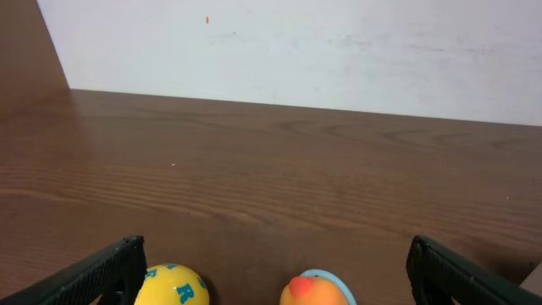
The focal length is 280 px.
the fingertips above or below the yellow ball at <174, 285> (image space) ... above
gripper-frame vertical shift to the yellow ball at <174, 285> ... 9.2 centimeters down
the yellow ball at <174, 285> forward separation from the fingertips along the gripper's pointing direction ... 5.8 centimeters
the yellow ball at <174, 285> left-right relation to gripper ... left
